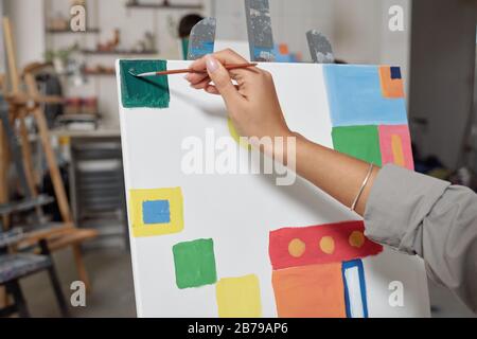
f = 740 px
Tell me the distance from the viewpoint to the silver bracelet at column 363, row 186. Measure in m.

0.922 meters

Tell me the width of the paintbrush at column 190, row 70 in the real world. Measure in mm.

6 millimeters

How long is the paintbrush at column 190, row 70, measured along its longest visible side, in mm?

168 millimeters

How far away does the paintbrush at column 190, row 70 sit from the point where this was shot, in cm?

99.1 centimeters

